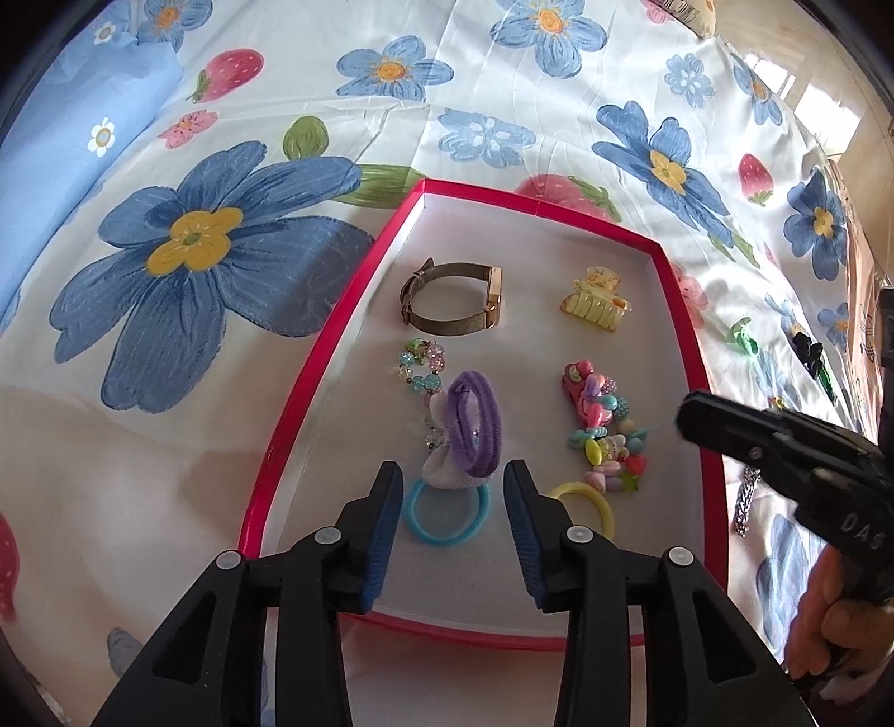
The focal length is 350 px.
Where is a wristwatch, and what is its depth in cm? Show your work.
Location: (429, 271)
Edge pixels: (401, 292), (501, 304)
Span in the image = √((501 − 401)² + (304 − 292)²) = 101 px
True span ≈ 5.9 cm
Depth = focal length × true span / span in the image = 350 × 5.9 / 101 = 20.4 cm
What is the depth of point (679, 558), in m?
0.062
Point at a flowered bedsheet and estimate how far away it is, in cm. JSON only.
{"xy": [160, 329], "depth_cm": 15.1}
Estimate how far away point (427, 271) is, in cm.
20.9
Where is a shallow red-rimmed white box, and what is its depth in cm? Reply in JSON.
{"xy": [349, 415], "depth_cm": 16.1}
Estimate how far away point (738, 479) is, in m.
0.167
